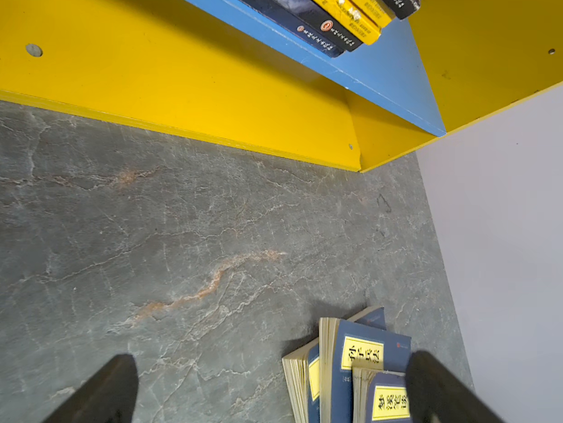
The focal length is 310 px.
Input: In this picture, how far from the camera is the point at (70, 261), in inches?
Output: about 8.0 inches
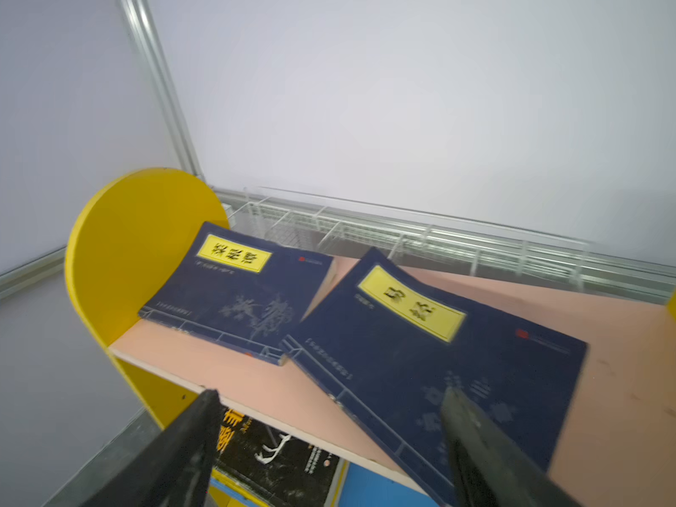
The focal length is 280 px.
Input: In this picture, how far from the camera is the point at (518, 372), in inches?
Output: about 8.1 inches
